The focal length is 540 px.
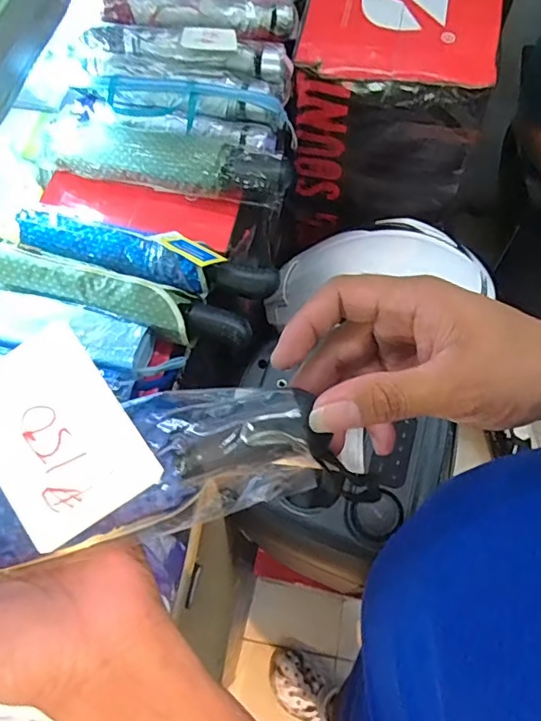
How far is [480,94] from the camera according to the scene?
61.3cm

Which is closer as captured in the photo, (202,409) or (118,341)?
(202,409)

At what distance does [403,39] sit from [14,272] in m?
0.52

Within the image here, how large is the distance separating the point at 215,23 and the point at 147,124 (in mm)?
177

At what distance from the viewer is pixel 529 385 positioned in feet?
0.80

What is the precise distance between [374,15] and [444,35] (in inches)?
3.55

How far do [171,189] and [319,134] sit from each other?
23.2 centimetres

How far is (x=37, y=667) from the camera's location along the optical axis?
219 mm

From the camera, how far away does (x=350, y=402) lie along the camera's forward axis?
0.781 ft

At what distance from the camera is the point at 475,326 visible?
0.808 ft

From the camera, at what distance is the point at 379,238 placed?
0.72 m

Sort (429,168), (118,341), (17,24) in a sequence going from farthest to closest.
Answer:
(429,168) > (17,24) > (118,341)

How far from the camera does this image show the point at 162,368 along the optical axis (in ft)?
1.81

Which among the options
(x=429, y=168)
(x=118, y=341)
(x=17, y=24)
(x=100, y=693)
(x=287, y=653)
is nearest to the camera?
(x=100, y=693)

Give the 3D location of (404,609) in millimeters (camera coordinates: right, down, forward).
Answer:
(73, 135, 291)

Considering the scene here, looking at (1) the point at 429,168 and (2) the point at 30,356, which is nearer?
(2) the point at 30,356

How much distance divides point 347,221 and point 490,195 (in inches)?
31.90

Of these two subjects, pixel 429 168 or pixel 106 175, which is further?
pixel 429 168

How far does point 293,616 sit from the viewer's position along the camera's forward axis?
122.4 centimetres

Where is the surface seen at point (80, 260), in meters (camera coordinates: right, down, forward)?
(-0.199, -0.105, 0.563)

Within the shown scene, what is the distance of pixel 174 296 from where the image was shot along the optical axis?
1.814 feet

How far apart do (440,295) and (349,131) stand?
1.726ft

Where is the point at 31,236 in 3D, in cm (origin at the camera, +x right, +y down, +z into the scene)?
(-25.2, -13.1, 56.5)
